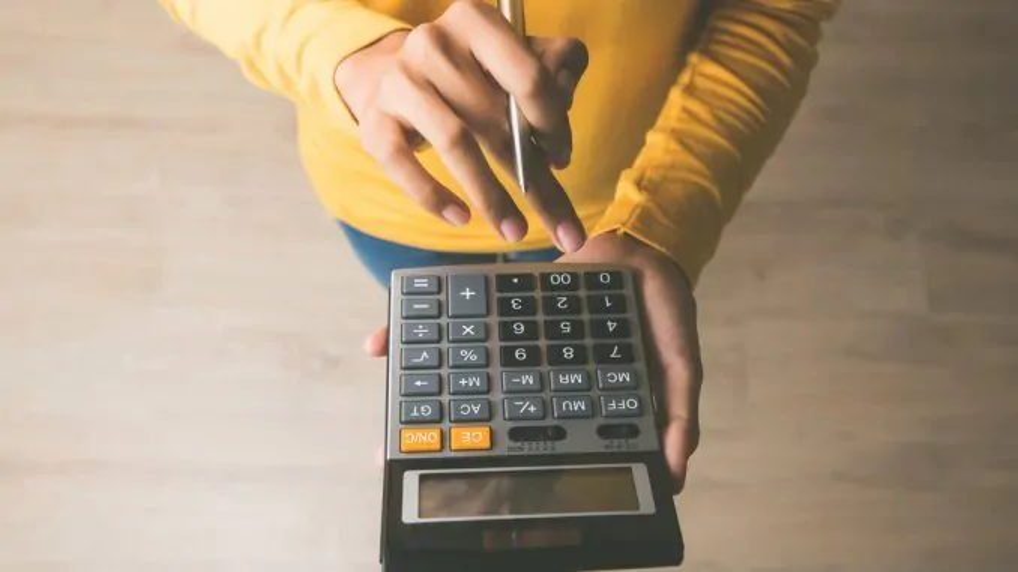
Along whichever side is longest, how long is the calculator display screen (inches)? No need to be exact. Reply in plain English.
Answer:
4 in or so.
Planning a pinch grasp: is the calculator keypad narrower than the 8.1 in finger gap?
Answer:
yes
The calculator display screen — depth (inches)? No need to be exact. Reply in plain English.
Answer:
Approximately 29 in.
